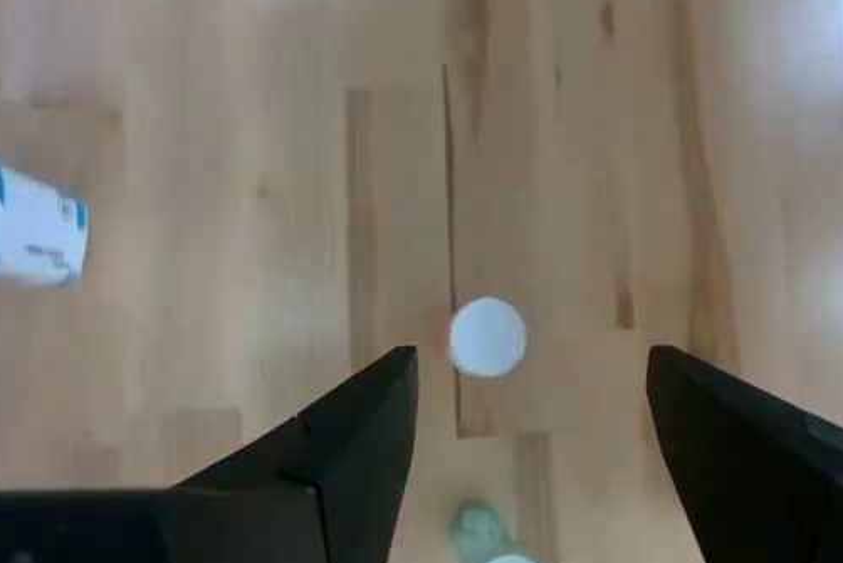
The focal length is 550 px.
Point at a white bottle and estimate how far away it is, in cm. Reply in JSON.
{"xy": [22, 224], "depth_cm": 17.3}
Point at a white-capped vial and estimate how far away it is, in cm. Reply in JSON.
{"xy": [489, 338], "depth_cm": 18.2}
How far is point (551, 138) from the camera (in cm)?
26.2
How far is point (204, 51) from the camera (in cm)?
23.2
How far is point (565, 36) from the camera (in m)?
0.269
